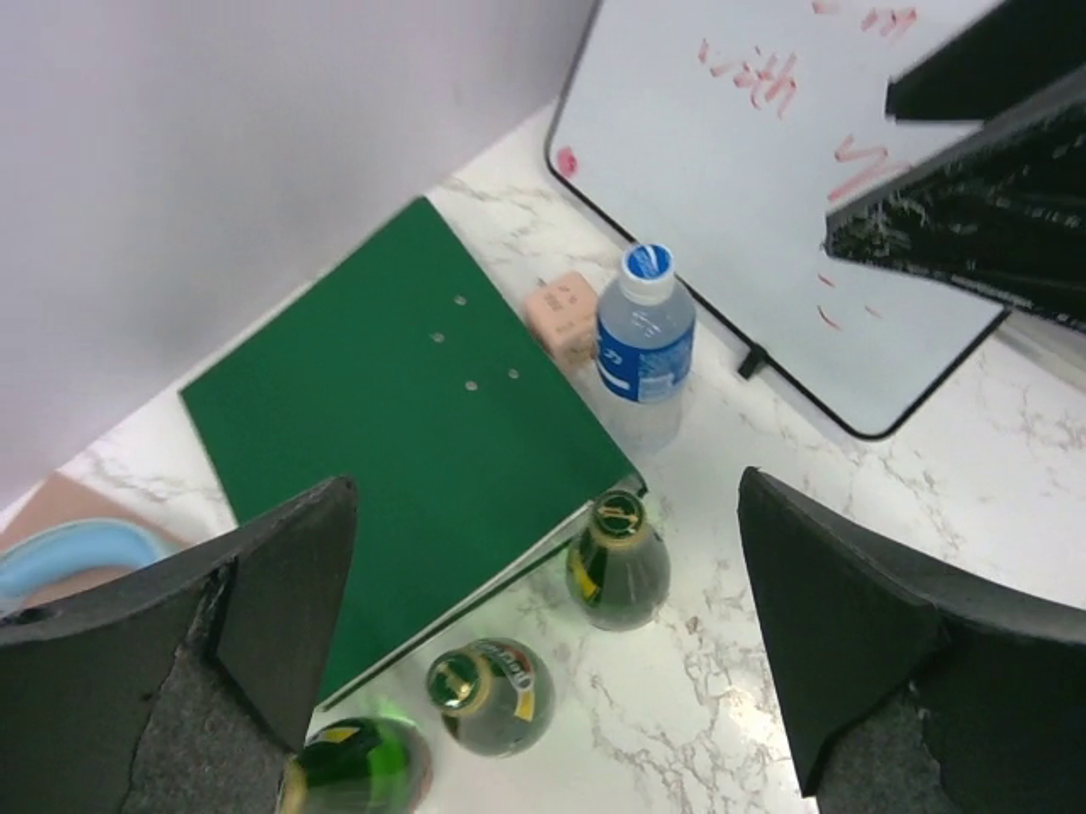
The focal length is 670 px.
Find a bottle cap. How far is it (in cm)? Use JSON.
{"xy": [647, 280], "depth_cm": 36.1}
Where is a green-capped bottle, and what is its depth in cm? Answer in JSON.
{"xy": [616, 563], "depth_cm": 35.1}
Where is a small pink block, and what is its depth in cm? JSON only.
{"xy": [560, 309], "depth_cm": 53.8}
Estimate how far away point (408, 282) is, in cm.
55.4
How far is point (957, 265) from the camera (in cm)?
16.9
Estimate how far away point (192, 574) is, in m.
0.090
